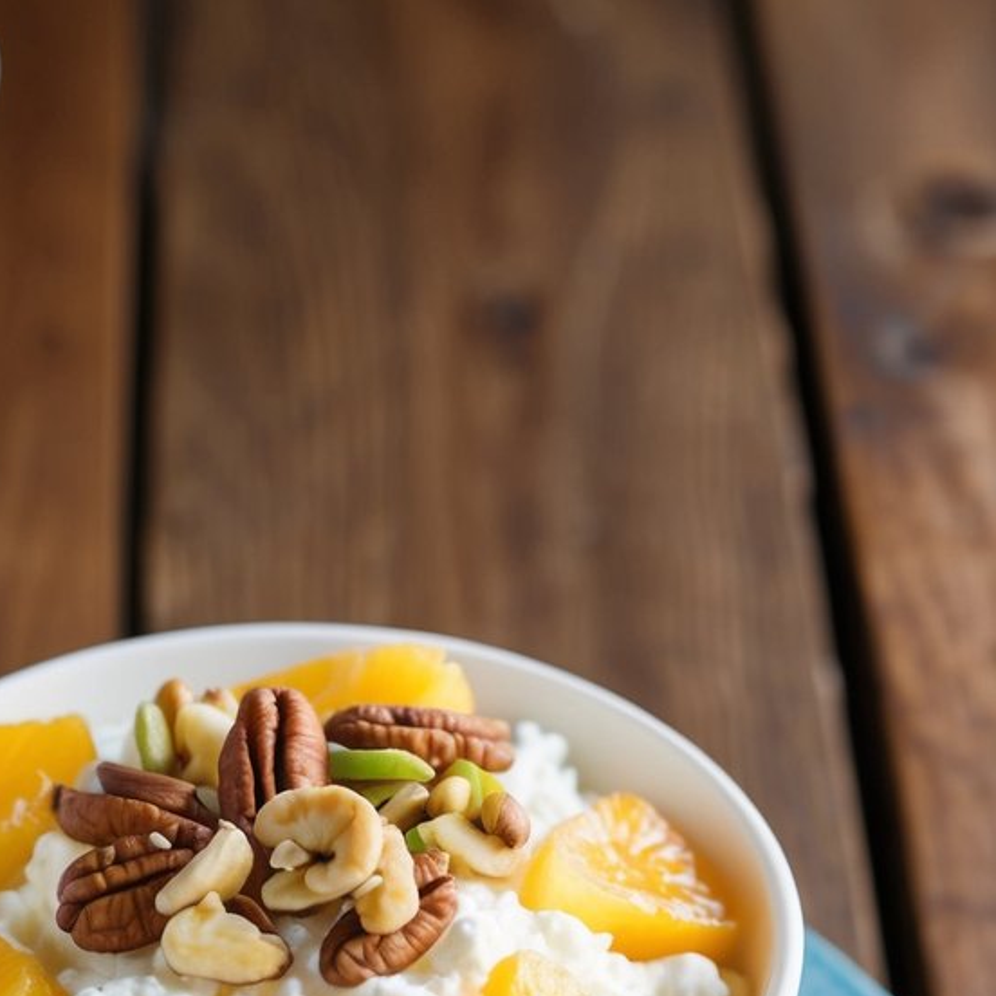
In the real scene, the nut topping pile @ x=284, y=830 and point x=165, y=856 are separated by 1.6 centimeters, point to point.
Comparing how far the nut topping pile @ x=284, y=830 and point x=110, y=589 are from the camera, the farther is point x=110, y=589.
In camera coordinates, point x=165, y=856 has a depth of 54.1 centimeters.
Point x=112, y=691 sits 60.7 centimeters from the camera.
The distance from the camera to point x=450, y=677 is 58.9 centimeters.
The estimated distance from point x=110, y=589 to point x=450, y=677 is 19.1 centimeters.
